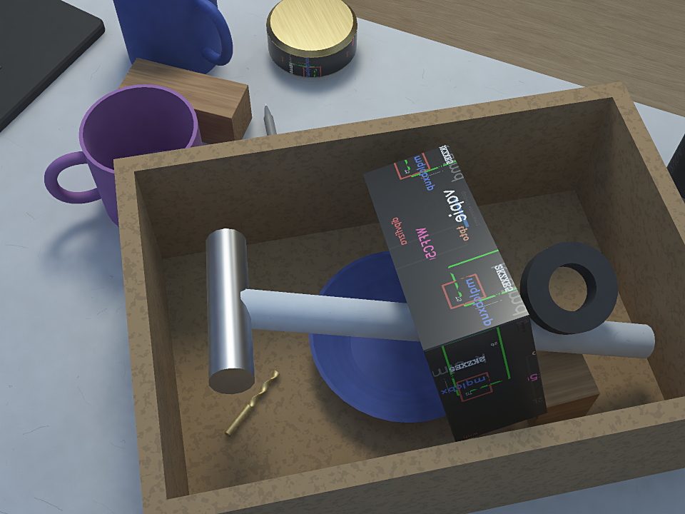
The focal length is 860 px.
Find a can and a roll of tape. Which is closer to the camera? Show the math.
Can: pixel (312, 36), depth ≈ 78.5 cm
Roll of tape: pixel (594, 280), depth ≈ 56.8 cm
Depths: 56.8 < 78.5
Answer: roll of tape
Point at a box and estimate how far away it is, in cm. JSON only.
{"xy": [458, 294], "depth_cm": 50.6}
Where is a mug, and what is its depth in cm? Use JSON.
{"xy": [175, 33], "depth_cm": 74.9}
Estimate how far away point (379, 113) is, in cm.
78.4
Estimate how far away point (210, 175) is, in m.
0.619
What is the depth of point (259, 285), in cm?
68.5
